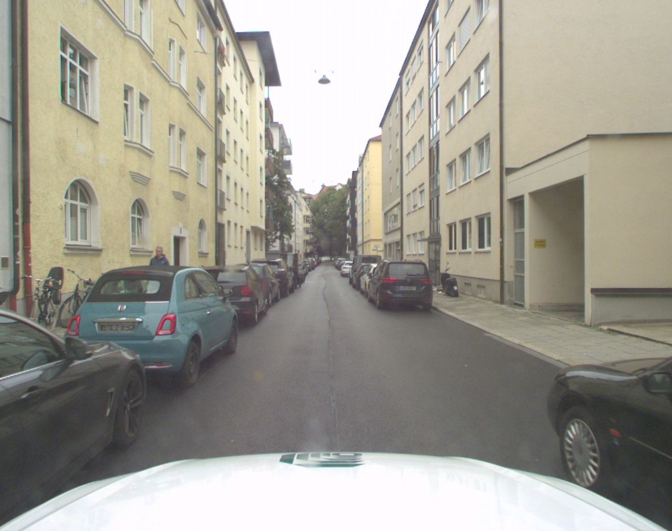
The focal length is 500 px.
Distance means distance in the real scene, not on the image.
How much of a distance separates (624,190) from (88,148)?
1245cm

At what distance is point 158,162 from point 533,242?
12.6 meters

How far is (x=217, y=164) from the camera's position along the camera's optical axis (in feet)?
87.6

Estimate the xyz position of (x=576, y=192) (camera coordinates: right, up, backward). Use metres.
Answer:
(6.74, 2.02, -14.48)

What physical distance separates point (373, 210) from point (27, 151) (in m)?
56.7

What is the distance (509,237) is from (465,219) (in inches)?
201

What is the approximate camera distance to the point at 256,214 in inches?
1575

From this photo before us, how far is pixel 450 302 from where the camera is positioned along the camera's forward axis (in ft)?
58.5

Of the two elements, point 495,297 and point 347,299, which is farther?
point 347,299

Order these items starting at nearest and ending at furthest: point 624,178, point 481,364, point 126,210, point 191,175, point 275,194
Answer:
1. point 481,364
2. point 624,178
3. point 126,210
4. point 191,175
5. point 275,194

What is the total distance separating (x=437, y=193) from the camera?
2591 cm

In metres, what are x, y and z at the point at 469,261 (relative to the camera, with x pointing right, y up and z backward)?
(5.25, 0.15, -20.30)

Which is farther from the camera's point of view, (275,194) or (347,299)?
(275,194)

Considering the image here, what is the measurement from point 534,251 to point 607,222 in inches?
133

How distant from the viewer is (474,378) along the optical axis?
21.8 feet

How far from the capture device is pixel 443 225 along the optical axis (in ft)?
81.2

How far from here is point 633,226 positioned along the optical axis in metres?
11.2

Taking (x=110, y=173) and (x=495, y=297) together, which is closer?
(x=110, y=173)

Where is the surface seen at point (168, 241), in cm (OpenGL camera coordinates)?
(-624, 85, -1832)

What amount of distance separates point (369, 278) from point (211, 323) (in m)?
14.8

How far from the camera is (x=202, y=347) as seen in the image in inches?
258

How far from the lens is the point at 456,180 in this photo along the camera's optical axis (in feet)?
72.2

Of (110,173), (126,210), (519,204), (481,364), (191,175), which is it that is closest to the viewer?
(481,364)
